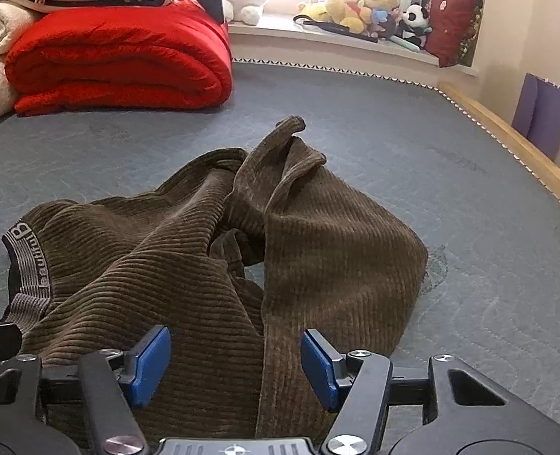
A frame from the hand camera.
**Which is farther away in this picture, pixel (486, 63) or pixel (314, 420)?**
Pixel (486, 63)

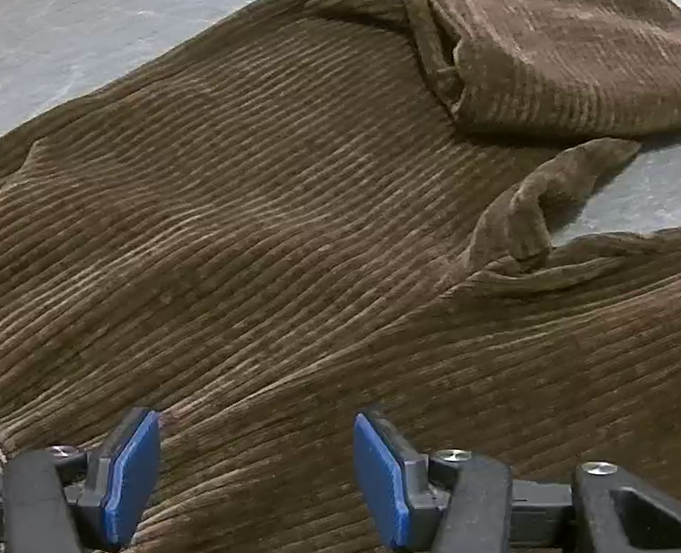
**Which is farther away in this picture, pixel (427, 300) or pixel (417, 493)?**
Pixel (427, 300)

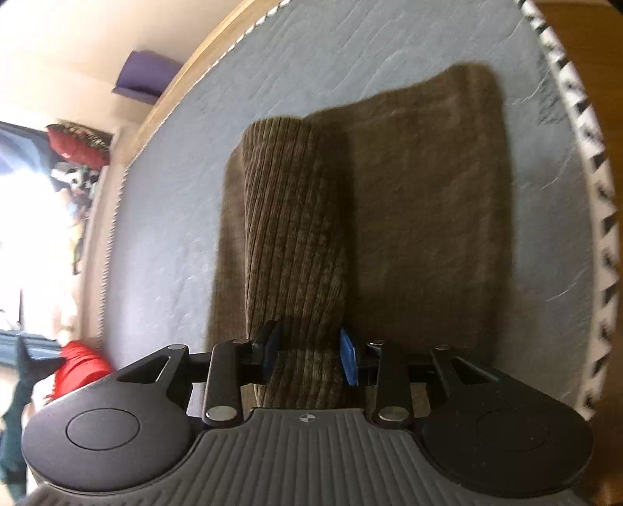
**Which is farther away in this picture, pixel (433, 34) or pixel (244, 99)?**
Pixel (244, 99)

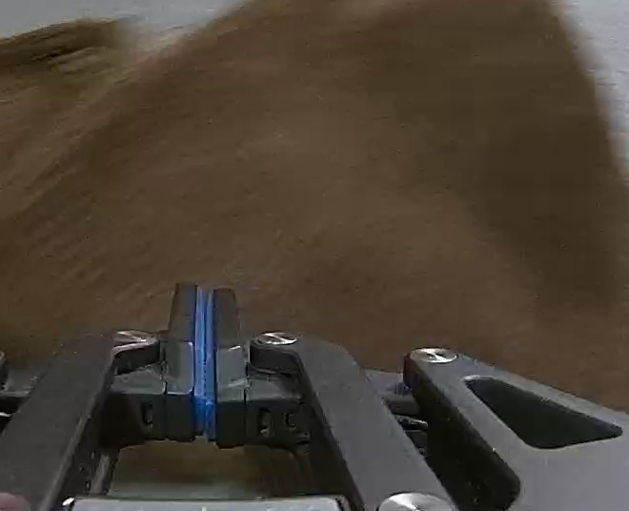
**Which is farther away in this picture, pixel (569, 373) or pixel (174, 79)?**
Pixel (174, 79)

